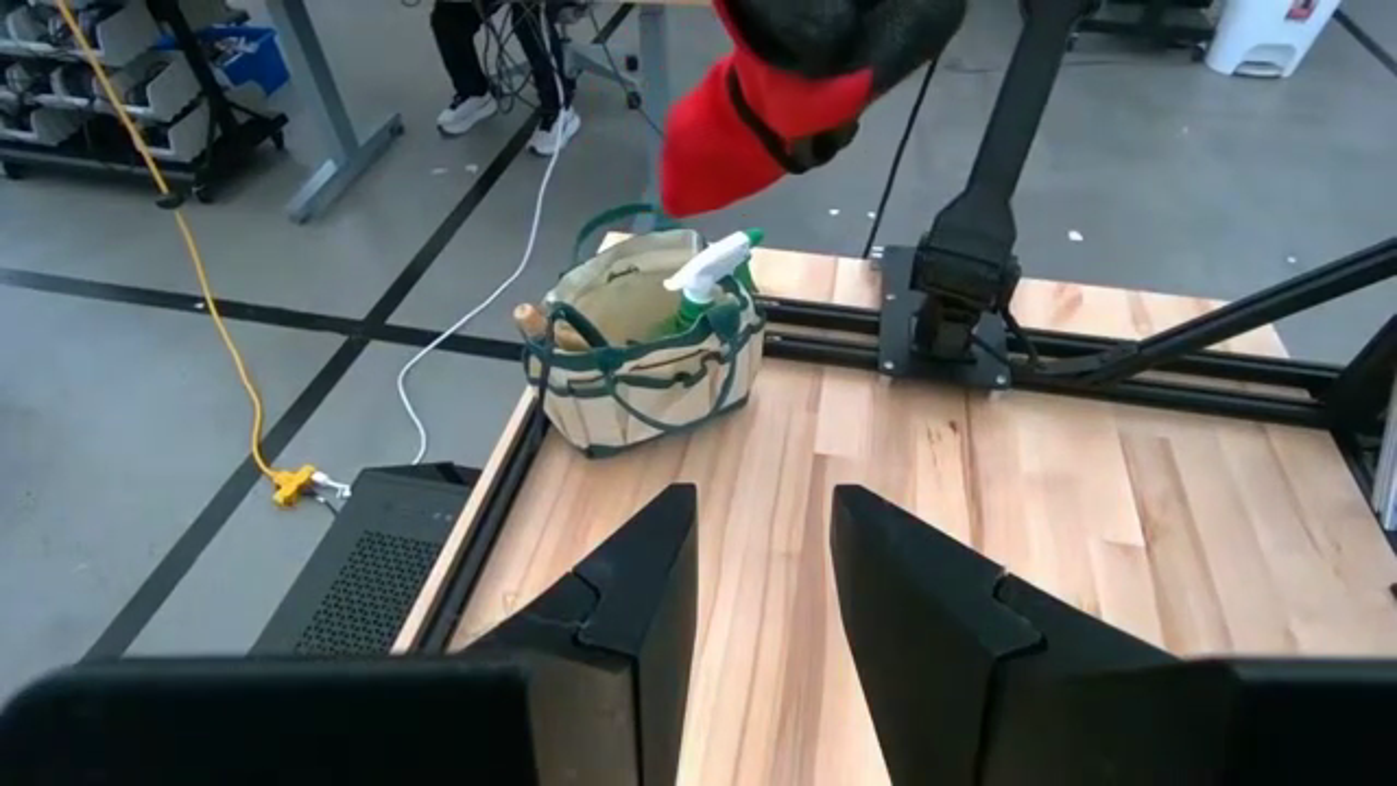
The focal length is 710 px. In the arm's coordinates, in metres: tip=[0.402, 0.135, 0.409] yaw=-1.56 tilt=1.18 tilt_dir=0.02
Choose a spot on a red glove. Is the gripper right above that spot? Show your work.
Red glove: at (743, 118)
Where the gripper would land: below the picture
Offset right in the picture ≈ 0.003 m
Offset up in the picture ≈ 0.208 m
Picture right, in the arm's axes = (cos(yaw), sin(yaw)) = (cos(-1.56), sin(-1.56)) = (0.011, -1.000)
Picture up, in the arm's axes = (-sin(yaw), cos(yaw)) = (1.000, 0.011)
Move = offset right × picture right + offset up × picture up = 0.003 × (0.011, -1.000) + 0.208 × (1.000, 0.011) = (0.208, -0.001) m
Target = tip + move = (0.402, 0.135) + (0.208, -0.001) = (0.610, 0.134) m
Distance to move = √(0.208² + (-0.001)²) = 0.208 m
Lined up (within 0.02 m)? 0.208 ≥ 0.02, so no
